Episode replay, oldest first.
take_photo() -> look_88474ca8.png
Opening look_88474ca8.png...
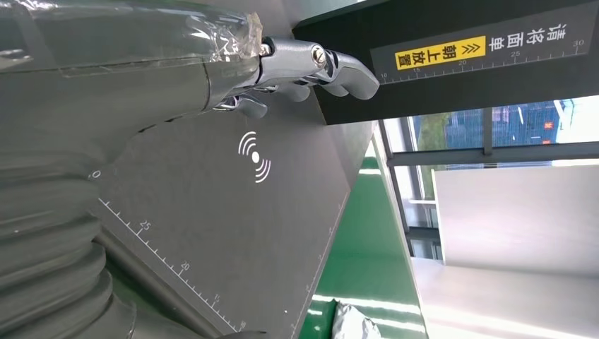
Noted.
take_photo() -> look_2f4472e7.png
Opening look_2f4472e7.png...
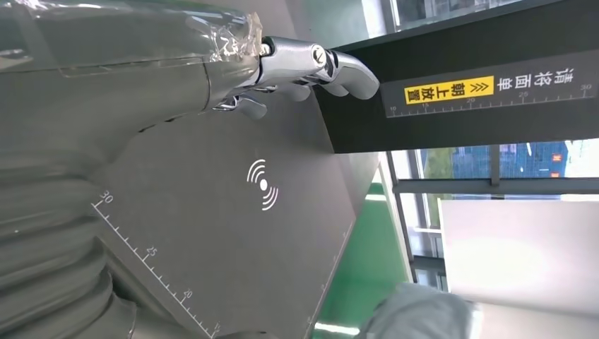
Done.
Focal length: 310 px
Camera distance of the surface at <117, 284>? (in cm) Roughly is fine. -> Approx. 20 centimetres
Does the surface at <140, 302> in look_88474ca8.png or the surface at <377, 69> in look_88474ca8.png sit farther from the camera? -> The surface at <377, 69> in look_88474ca8.png
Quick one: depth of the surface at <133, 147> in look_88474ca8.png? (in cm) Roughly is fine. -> Approx. 21 centimetres
